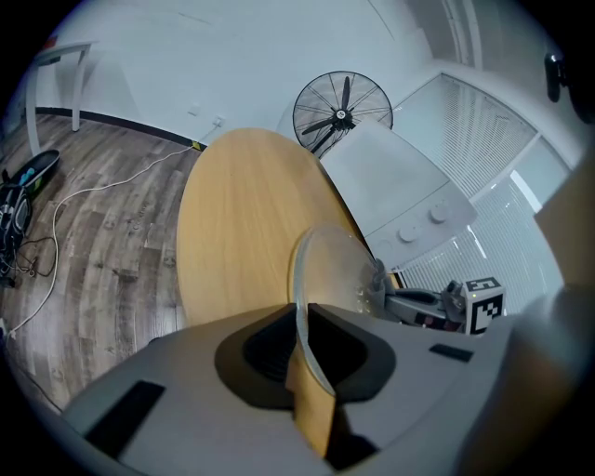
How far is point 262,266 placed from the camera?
0.115m

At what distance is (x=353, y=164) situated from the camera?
0.385 m

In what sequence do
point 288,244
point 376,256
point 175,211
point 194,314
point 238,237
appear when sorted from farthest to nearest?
point 175,211, point 376,256, point 288,244, point 238,237, point 194,314

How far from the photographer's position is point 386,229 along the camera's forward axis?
292 mm

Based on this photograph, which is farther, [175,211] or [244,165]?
[175,211]

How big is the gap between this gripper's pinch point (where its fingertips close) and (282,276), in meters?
0.032

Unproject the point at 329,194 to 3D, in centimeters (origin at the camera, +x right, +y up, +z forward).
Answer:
(8.7, 12.3, 38.5)

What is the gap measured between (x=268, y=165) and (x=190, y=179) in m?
0.145

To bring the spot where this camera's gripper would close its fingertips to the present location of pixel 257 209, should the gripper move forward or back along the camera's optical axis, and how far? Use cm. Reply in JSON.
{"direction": "forward", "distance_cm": 3.6}

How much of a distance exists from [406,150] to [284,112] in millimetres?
1302

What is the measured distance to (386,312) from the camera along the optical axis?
191mm

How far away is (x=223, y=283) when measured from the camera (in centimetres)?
8.6

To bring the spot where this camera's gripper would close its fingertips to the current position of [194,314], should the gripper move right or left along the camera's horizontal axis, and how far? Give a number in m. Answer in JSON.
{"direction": "left", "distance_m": 0.067}

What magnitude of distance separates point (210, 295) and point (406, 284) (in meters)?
0.618

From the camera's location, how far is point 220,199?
11.8 centimetres

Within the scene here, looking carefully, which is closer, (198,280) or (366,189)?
(198,280)

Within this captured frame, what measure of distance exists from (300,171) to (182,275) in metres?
0.320

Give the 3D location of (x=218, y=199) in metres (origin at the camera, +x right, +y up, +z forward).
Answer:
(-0.074, 0.035, 0.116)

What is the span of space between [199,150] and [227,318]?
1615 millimetres

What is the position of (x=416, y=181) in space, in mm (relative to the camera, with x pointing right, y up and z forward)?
(266, 127, 250)

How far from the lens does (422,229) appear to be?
233 mm

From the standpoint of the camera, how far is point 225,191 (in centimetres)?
12.6

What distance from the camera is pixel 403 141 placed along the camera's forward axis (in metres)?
0.278

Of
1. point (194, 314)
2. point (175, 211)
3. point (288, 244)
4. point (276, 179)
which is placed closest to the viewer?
point (194, 314)

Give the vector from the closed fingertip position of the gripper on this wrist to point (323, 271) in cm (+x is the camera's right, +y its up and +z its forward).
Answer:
(2.0, 1.5, 4.8)

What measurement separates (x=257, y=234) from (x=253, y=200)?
0.045 m
